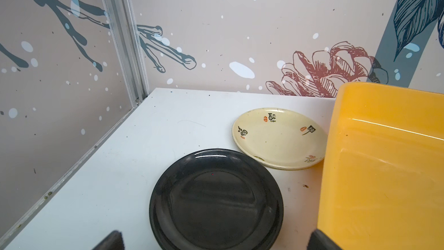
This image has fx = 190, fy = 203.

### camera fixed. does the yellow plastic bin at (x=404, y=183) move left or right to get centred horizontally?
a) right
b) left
b

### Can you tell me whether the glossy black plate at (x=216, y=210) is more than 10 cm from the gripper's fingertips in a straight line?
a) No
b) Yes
b

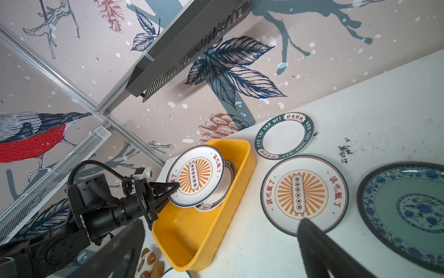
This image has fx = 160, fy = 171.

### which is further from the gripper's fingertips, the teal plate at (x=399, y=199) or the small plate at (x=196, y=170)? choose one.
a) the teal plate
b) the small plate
b

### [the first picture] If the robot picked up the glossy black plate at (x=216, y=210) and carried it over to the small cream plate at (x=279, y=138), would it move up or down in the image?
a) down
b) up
b

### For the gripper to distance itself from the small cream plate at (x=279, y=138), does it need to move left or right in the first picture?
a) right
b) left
b

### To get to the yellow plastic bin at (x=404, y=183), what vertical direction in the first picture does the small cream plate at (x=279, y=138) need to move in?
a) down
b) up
a

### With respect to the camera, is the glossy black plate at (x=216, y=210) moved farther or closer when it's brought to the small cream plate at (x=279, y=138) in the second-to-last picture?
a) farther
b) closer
a

